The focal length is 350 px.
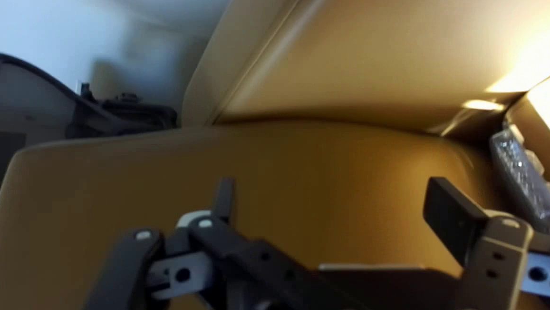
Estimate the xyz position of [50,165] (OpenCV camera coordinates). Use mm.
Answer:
(-171, 8, 263)

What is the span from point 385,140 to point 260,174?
0.444 feet

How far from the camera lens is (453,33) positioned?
0.27 m

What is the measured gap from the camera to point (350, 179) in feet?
0.96

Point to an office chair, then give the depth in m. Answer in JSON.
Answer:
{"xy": [23, 74], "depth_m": 0.989}

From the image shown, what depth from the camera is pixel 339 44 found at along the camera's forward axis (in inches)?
9.76

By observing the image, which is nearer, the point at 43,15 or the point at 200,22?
the point at 43,15

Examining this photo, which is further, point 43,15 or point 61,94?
point 43,15

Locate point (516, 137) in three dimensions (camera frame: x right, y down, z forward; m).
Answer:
(0.232, -0.016, 0.340)

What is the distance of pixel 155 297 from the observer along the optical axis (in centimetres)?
10.5

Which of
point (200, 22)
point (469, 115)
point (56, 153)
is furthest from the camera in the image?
point (200, 22)

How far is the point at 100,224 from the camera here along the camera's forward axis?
9.35 inches

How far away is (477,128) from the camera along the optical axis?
0.40 meters

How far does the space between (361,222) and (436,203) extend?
0.411 feet

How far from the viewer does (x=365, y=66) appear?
275 millimetres

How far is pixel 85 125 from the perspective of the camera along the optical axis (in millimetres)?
1058

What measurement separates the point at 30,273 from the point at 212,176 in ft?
0.43

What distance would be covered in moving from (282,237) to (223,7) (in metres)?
1.61
